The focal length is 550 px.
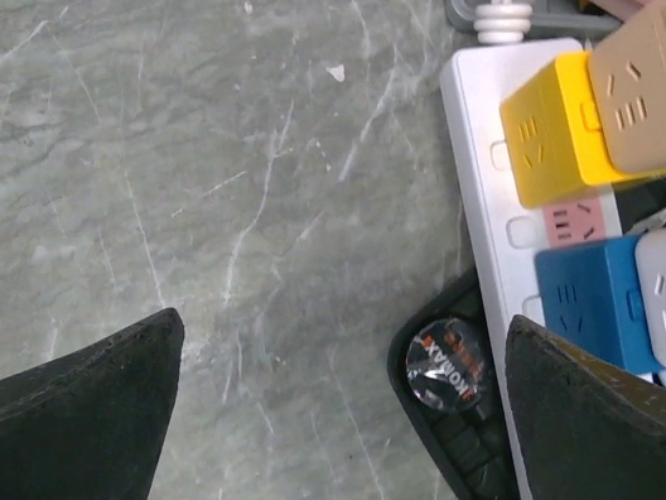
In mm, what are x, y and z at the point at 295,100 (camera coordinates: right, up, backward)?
(-23, 93, -343)

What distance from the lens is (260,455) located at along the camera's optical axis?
319 millimetres

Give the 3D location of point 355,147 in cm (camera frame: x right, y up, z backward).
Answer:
(1.4, 6.5, -34.4)

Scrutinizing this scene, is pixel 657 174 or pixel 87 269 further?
pixel 87 269

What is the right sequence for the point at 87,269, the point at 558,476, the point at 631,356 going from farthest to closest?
the point at 87,269 → the point at 631,356 → the point at 558,476

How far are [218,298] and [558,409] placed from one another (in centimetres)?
24.8

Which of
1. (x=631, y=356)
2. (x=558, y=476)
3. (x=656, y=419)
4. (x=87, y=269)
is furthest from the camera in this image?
(x=87, y=269)

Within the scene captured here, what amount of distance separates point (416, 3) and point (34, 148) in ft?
0.829

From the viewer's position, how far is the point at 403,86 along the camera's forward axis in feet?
1.153

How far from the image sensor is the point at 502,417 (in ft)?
1.029

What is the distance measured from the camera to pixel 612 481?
0.262ft

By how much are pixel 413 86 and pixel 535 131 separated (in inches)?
4.68

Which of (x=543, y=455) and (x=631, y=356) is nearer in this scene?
(x=543, y=455)

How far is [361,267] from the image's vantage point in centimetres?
33.7

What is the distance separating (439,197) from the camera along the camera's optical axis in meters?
0.346

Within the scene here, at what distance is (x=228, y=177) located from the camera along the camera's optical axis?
0.334 metres

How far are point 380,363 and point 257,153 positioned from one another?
0.486 ft

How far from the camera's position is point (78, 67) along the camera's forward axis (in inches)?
13.04

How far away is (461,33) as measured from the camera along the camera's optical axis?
36.0 centimetres

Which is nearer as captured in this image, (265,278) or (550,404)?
(550,404)

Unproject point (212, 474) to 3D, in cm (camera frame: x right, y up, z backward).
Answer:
(-6.9, -12.9, -31.5)

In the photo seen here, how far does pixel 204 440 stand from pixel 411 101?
243 mm

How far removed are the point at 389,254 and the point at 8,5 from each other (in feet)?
0.882
